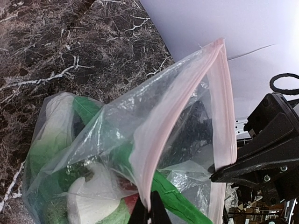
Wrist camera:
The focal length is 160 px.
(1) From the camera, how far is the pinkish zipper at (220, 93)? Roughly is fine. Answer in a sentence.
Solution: Looking through the camera, the pinkish zipper at (220, 93) is about 9 centimetres away.
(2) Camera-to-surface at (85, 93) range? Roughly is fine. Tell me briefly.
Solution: The surface at (85, 93) is at a depth of 31 centimetres.
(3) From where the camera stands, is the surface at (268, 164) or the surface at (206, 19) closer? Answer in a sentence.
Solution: For the surface at (268, 164) versus the surface at (206, 19), closer to the camera is the surface at (268, 164).
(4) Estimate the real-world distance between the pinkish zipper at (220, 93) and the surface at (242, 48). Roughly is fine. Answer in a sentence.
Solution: The straight-line distance between the pinkish zipper at (220, 93) and the surface at (242, 48) is 58 centimetres.
